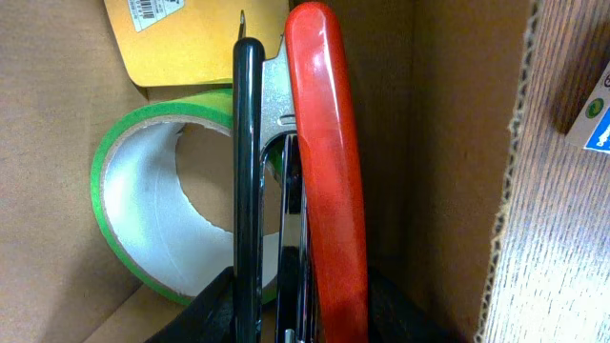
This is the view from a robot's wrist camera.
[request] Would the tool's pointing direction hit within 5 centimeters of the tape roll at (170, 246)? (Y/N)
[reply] N
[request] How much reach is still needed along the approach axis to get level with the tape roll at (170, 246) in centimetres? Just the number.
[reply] 4.3
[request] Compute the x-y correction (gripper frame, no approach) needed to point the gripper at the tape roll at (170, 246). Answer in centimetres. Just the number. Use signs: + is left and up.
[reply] (+6.2, -2.2)
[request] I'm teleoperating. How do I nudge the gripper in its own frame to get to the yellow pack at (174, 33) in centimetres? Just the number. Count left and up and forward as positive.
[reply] (+5.4, +6.8, +7.1)
